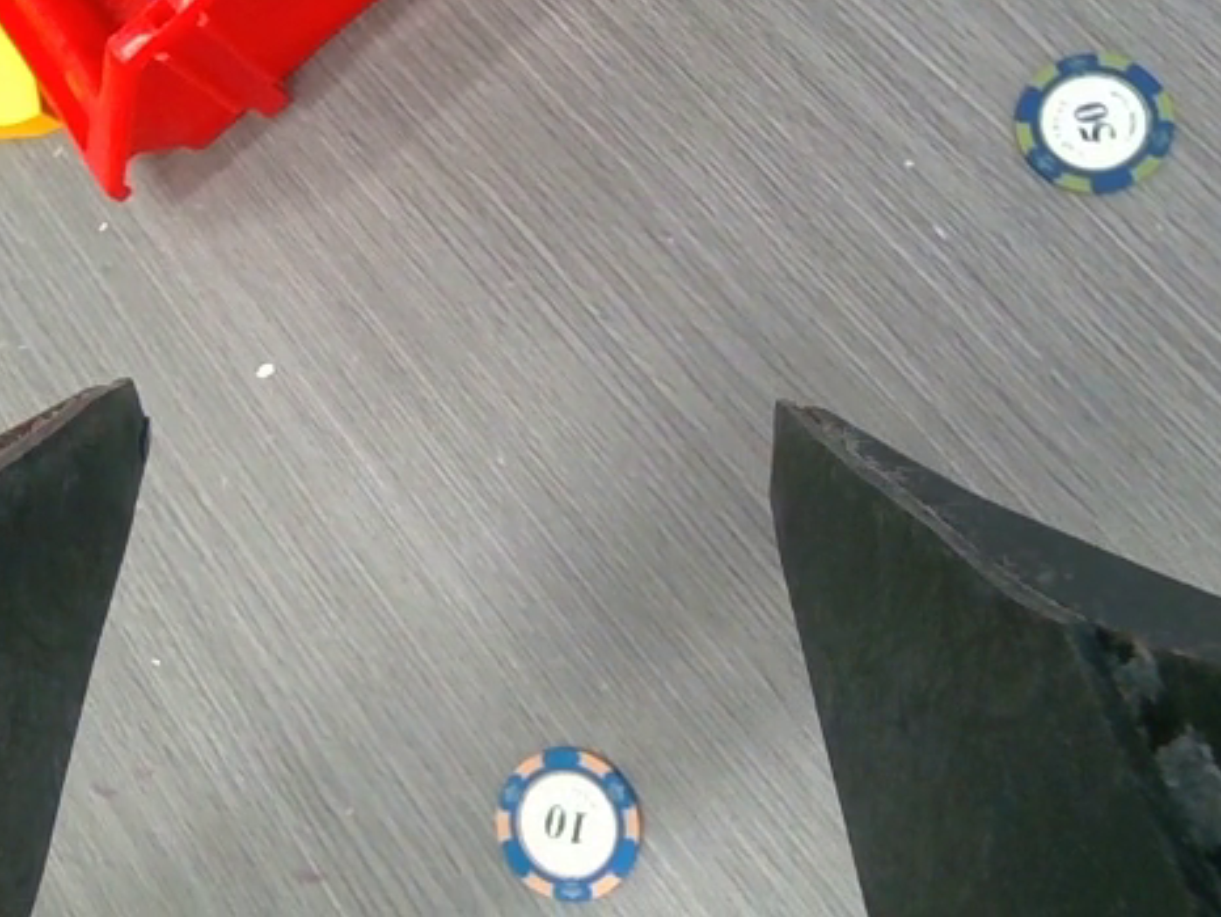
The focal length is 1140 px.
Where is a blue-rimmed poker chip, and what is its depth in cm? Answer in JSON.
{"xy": [1093, 113], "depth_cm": 31.2}
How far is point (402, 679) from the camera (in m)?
0.33
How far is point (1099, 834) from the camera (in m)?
0.07
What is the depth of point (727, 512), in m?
0.32
